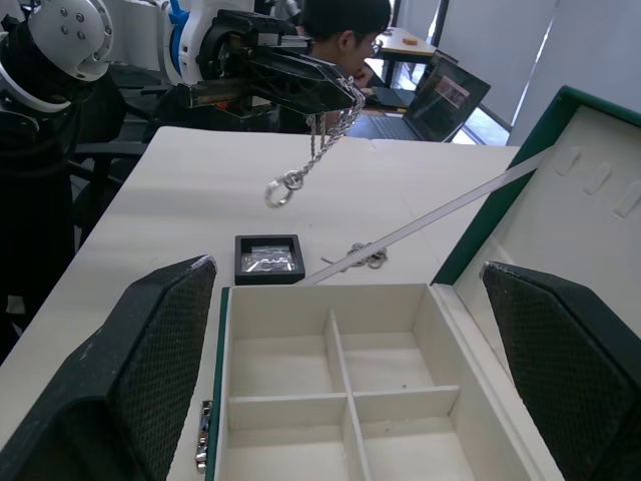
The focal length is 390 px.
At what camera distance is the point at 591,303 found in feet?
0.24

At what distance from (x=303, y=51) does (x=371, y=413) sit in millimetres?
250

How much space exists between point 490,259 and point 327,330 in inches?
5.39

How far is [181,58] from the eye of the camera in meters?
0.26

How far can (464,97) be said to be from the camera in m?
1.01

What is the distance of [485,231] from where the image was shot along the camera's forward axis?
0.30 metres

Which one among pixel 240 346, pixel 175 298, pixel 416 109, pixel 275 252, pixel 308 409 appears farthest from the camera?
pixel 416 109

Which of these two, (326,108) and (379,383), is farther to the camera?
(379,383)

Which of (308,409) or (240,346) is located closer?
(308,409)

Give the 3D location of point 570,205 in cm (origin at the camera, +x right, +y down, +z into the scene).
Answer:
(15.4, -2.2, 23.9)

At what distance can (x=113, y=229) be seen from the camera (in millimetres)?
434

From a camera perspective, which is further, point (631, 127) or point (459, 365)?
point (459, 365)

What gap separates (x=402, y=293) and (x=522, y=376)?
23.4 centimetres

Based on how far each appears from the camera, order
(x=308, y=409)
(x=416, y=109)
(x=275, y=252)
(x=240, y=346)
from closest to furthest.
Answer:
(x=308, y=409), (x=240, y=346), (x=275, y=252), (x=416, y=109)

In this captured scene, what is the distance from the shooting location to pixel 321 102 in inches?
9.21

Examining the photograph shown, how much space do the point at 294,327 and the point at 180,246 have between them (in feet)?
0.59

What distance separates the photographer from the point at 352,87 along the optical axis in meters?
0.23

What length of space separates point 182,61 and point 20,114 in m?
0.14

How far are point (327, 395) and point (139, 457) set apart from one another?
200 mm

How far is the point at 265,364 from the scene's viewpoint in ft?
0.99

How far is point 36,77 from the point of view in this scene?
0.927 ft

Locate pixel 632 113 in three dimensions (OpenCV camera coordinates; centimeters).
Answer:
(17.3, -7.1, 21.4)

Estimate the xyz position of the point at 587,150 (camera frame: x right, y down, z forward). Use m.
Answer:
(0.163, -0.055, 0.236)
